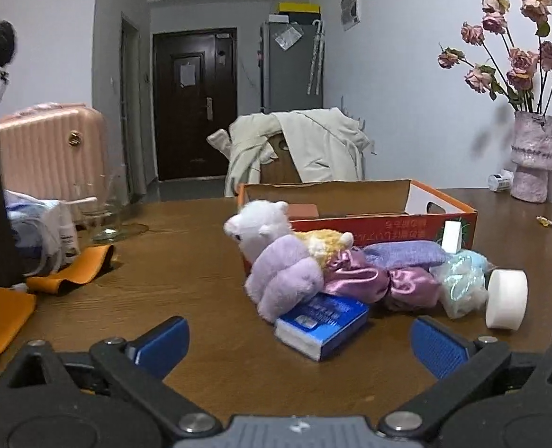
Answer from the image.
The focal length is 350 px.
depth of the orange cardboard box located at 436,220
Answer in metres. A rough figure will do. 0.43
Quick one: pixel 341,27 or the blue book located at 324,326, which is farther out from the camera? pixel 341,27
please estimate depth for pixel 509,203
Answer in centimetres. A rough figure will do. 74
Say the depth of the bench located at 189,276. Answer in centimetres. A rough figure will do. 44
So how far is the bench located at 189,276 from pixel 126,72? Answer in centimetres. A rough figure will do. 405
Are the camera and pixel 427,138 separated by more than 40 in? yep
